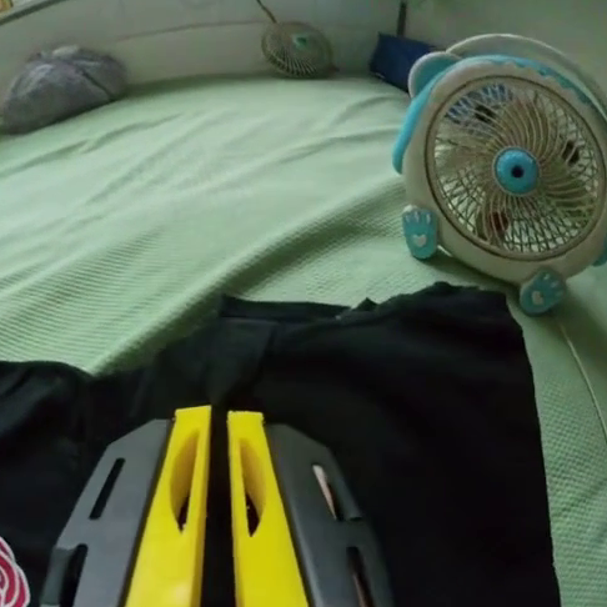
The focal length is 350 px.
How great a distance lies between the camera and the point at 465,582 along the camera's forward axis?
145mm

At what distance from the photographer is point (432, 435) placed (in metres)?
0.188

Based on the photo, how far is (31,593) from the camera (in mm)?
141

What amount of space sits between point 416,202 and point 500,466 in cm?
31.7

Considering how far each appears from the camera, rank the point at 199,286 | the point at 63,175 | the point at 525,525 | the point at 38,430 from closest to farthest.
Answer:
1. the point at 525,525
2. the point at 38,430
3. the point at 199,286
4. the point at 63,175

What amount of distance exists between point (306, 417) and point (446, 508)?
0.097 m

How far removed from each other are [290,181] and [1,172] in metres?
0.677

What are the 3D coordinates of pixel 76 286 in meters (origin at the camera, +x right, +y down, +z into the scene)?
(-0.250, -0.035, 0.350)

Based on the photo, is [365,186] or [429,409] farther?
[365,186]

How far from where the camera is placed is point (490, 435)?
0.190 m

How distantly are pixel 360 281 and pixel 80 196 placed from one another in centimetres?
45.8

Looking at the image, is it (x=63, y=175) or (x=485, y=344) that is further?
(x=63, y=175)

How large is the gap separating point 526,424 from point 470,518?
73 millimetres

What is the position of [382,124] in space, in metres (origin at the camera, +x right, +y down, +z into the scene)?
(0.178, -0.392, 0.742)

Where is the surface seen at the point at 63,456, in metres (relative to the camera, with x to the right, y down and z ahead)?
(-0.192, 0.111, 0.216)

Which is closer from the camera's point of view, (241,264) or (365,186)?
(241,264)

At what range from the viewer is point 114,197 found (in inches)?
19.43

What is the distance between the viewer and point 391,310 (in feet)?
0.786

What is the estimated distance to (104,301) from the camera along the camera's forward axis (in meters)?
0.340

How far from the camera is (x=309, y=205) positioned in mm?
467

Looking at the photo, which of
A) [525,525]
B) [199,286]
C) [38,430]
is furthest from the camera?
[199,286]

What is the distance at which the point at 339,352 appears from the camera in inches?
8.35

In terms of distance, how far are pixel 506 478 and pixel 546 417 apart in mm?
161
